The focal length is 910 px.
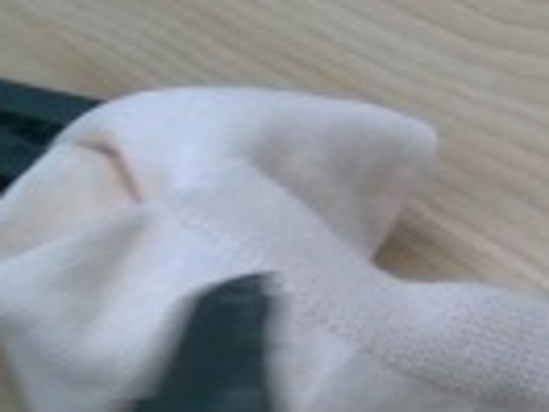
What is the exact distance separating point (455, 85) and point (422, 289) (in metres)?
0.10

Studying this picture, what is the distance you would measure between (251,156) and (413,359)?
0.05 metres

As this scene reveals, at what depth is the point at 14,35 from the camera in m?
0.33

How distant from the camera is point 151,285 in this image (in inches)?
5.40

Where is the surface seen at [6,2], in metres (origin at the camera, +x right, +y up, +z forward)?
(-0.096, 0.073, 0.346)

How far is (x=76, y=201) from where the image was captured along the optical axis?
0.491 feet

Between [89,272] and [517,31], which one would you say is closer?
[89,272]

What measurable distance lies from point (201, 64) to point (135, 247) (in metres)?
0.13

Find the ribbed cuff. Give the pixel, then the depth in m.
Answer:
(393, 380), 0.117 m

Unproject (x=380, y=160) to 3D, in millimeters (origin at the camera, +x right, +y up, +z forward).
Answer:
(20, 8, 168)

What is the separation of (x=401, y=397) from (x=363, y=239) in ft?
0.19

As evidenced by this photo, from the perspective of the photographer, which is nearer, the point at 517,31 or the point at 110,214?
the point at 110,214

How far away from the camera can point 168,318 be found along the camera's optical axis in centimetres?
13.3

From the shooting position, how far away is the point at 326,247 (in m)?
0.14

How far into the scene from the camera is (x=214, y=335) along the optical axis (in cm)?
8.8

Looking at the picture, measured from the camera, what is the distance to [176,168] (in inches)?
5.88

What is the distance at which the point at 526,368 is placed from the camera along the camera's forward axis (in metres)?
0.11
